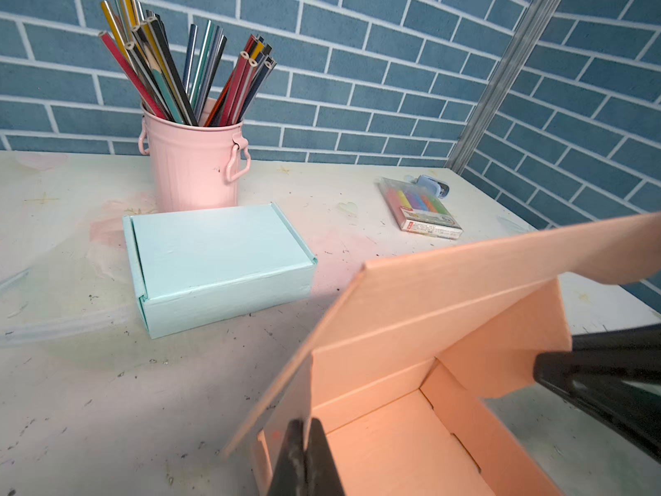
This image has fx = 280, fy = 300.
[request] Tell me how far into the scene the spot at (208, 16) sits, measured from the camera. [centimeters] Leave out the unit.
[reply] 39.9
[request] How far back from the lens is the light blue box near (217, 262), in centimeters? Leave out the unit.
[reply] 23.2
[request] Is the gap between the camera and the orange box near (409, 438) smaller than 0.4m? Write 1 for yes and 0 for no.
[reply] 1
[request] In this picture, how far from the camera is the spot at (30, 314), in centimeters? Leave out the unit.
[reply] 19.3
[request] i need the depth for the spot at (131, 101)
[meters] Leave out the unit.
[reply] 0.405
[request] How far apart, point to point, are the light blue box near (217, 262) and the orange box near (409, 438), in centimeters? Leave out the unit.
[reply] 20.1
